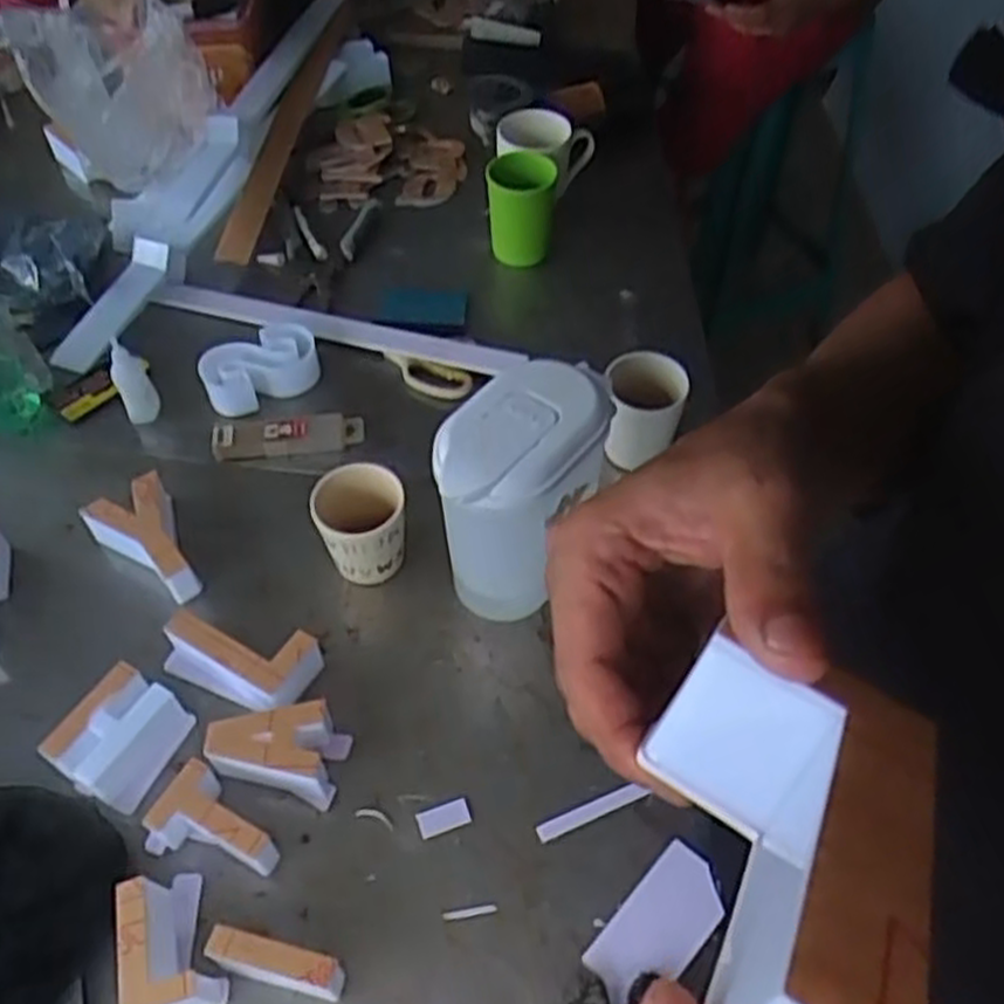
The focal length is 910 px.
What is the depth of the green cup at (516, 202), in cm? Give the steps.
Edges: (523, 150), (522, 268)
Real size: about 12.9 cm
Size in pixels = sqrt((523 - 522)^2 + (268 - 150)^2) = 118 px
Depth = focal length * real size / size in pixels = 910 * 12.9 / 118 = 99.5 cm
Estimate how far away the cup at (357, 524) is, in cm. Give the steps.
Edges: (357, 462), (357, 585)
Real size: about 10.2 cm
Size in pixels = 585 - 462 = 123 px
Depth = focal length * real size / size in pixels = 910 * 10.2 / 123 = 75.5 cm
